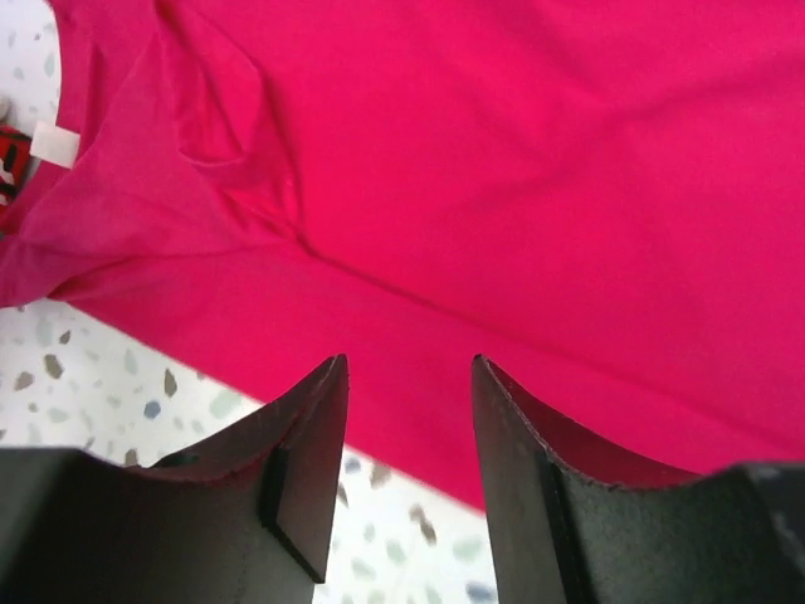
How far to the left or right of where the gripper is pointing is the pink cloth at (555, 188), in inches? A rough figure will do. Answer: right 3 inches
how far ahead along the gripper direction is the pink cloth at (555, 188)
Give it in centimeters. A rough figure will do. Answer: 13 centimeters
